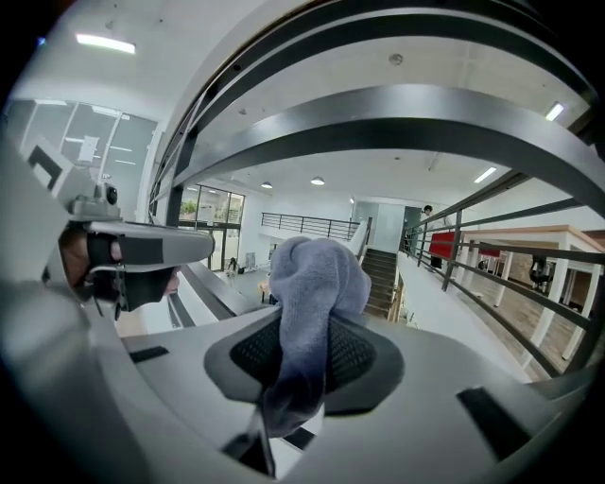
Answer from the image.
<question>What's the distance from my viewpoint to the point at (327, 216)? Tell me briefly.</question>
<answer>The z-distance from the camera to the point at (327, 216) is 685.9 centimetres.</answer>
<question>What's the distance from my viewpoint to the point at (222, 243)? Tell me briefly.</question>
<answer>The z-distance from the camera to the point at (222, 243) is 728.9 centimetres.</answer>
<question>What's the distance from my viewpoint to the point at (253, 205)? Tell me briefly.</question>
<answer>The z-distance from the camera to the point at (253, 205) is 831.3 centimetres.</answer>
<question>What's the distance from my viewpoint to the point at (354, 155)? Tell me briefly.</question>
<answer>The z-distance from the camera to the point at (354, 155) is 500.5 centimetres.</answer>
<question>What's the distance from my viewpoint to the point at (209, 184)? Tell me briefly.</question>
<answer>The z-distance from the camera to the point at (209, 184) is 606.7 centimetres.</answer>
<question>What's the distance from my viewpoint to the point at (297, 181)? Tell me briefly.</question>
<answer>The z-distance from the camera to the point at (297, 181) is 710.2 centimetres.</answer>
